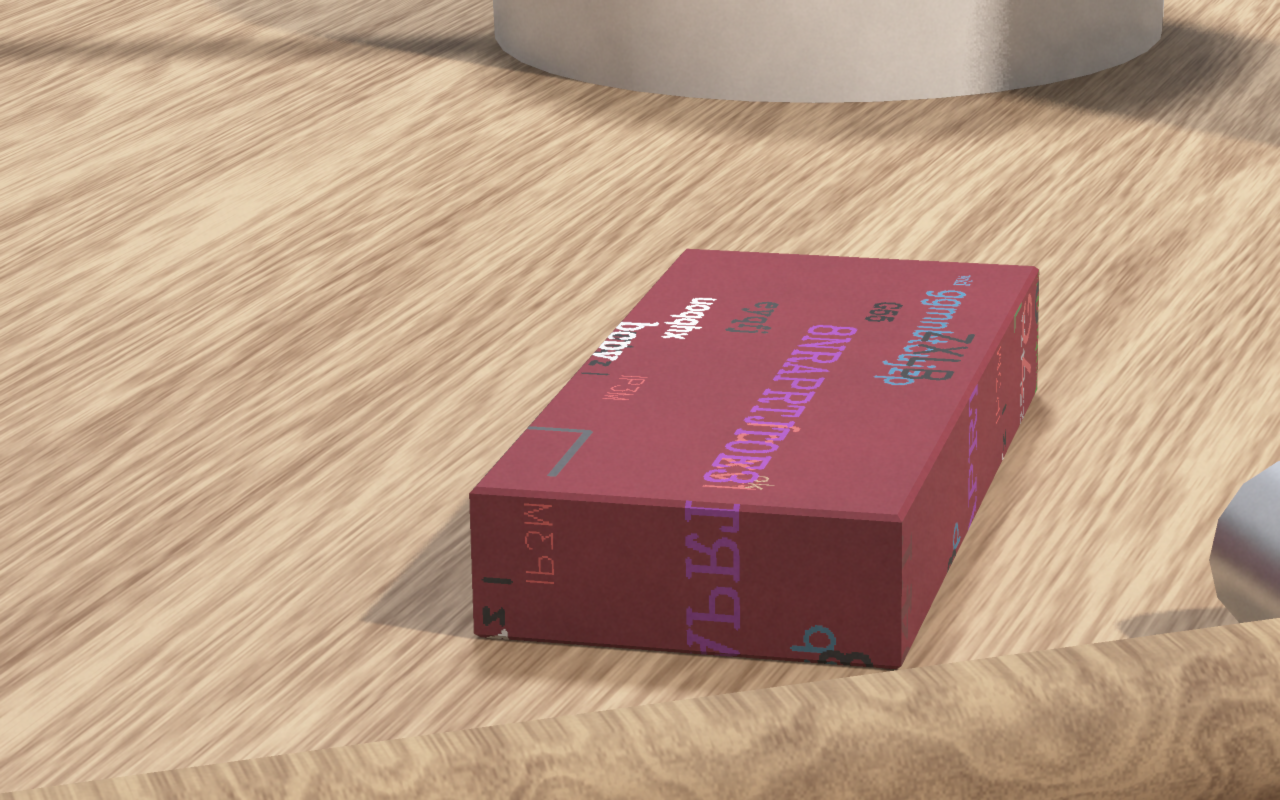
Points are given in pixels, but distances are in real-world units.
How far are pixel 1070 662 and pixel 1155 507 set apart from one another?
13.3 cm

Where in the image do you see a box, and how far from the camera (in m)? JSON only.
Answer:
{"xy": [762, 460], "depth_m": 0.534}

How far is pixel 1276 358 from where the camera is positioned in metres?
0.65

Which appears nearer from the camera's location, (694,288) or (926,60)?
(694,288)

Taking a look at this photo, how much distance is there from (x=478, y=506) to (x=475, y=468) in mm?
79

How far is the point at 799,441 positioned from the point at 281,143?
0.30 meters

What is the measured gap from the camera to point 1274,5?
0.94 m

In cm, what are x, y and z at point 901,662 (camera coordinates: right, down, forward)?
(3.6, 3.6, 51.7)

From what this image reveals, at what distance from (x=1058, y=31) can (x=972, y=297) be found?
25.8cm

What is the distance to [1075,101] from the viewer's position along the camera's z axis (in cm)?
84.2

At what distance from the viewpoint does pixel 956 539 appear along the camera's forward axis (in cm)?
55.8

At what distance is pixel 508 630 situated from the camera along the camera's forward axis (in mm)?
530

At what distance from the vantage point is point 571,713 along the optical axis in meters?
0.51

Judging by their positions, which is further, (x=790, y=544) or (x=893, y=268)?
(x=893, y=268)

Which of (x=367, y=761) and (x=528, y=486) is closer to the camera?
(x=367, y=761)

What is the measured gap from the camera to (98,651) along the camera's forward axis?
1.738 ft

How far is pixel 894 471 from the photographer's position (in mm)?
528

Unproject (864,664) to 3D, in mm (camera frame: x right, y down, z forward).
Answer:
(31, 37, 518)
